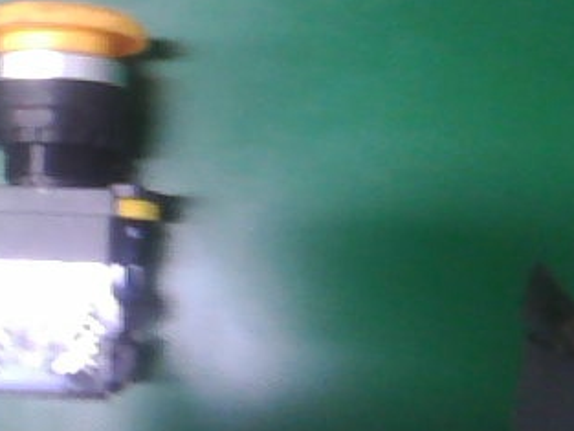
- What is the Euclidean distance between the spot at pixel (419, 358) and the spot at pixel (437, 43), in cm? Answer in a sentence.
- The 3D distance between the spot at pixel (419, 358) and the spot at pixel (437, 43) comes to 7.0 cm.
- Checking: how far is the spot at pixel (171, 19) from my camera right now, in cm? Answer in a sentence.
- The spot at pixel (171, 19) is at a depth of 20.9 cm.
- From the viewpoint of this shot, is the spot at pixel (437, 43) under 8 cm away?
- no
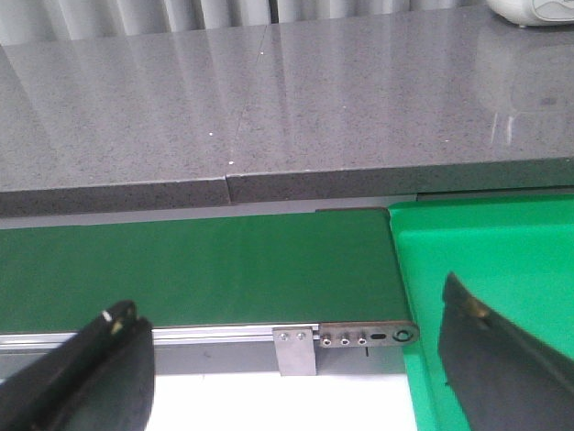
- What is the Euclidean distance between the spot at pixel (189, 149) and the spot at pixel (449, 110), in cm? Answer in a sentence.
- The 3D distance between the spot at pixel (189, 149) and the spot at pixel (449, 110) comes to 35.0 cm.
- Checking: how far is the spot at pixel (358, 150) from my camera right now, in cm? Answer in a sentence.
- The spot at pixel (358, 150) is at a depth of 54.4 cm.
- From the viewpoint of this shot, is the spot at pixel (387, 362) under 25 cm away?
- no
